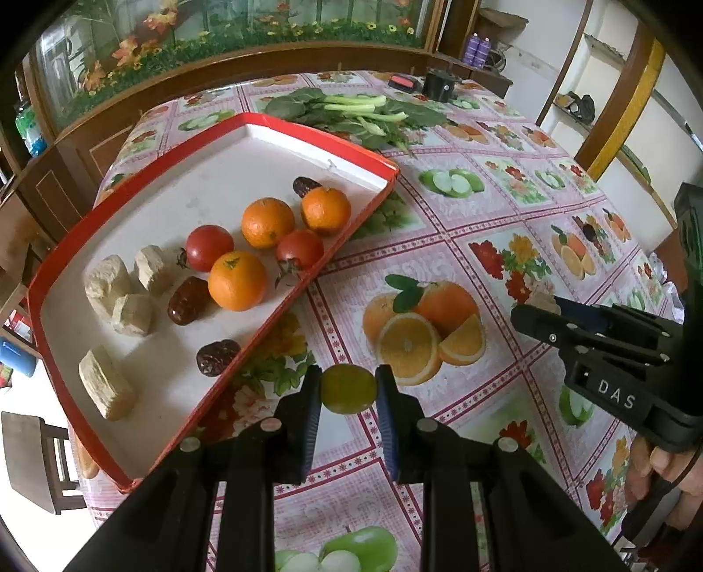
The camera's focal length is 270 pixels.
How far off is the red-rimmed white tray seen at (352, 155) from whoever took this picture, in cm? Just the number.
21.8
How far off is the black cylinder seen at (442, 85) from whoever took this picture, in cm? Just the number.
35.9
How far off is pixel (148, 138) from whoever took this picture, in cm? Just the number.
25.1
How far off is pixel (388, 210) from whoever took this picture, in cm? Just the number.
21.9
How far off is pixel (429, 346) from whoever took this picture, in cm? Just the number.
16.8
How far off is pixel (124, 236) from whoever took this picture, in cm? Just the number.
16.9
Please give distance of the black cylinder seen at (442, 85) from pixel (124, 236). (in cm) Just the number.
54.3
